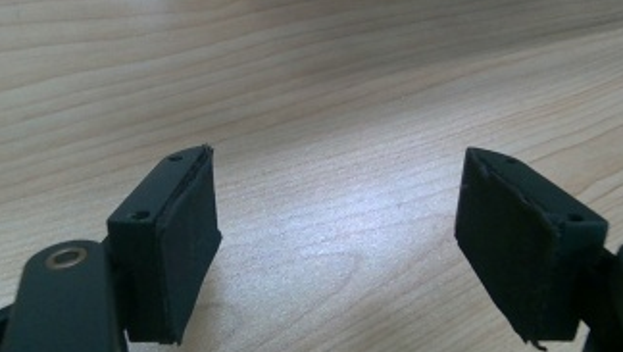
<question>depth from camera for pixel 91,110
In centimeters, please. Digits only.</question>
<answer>14.1</answer>
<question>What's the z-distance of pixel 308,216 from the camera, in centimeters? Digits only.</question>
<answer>13.5</answer>
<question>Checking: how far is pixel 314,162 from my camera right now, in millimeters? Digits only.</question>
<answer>146</answer>
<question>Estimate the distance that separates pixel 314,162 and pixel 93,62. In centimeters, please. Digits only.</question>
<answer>8.8</answer>
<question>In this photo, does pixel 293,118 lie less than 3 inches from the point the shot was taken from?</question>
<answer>Nope.</answer>
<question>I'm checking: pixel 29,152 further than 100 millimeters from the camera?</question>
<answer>Yep.</answer>
